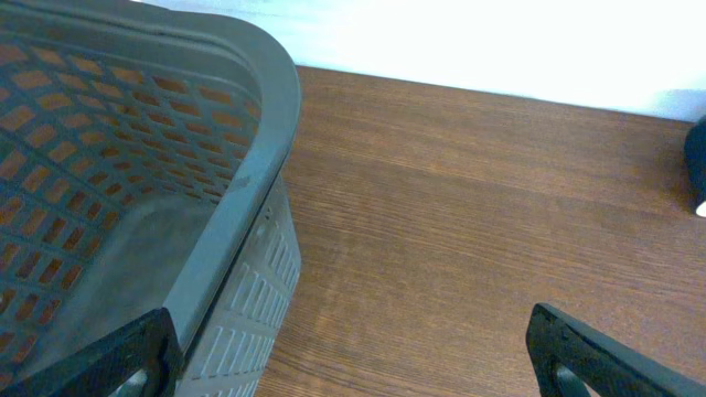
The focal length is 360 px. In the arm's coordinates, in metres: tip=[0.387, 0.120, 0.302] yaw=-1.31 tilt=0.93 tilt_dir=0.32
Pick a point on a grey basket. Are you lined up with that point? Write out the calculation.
Grey basket: at (146, 207)
Going straight down, the gripper lands at: (374, 368)
Gap right in the picture: about -0.284 m
Gap up in the picture: about 0.181 m
Picture right, in the arm's axes = (cos(yaw), sin(yaw)) = (cos(-1.31), sin(-1.31)) = (0.258, -0.966)
Picture up, in the arm's axes = (-sin(yaw), cos(yaw)) = (0.966, 0.258)
Move = gap right * picture right + gap up * picture up = -0.284 * (0.258, -0.966) + 0.181 * (0.966, 0.258) = (0.102, 0.321) m
Target = tip + move = (0.387, 0.120) + (0.102, 0.321) = (0.489, 0.441) m
Length of the move = sqrt(0.102^2 + 0.321^2) = 0.337 m
Lined up (within 0.02 m)? 0.337 >= 0.02, so no
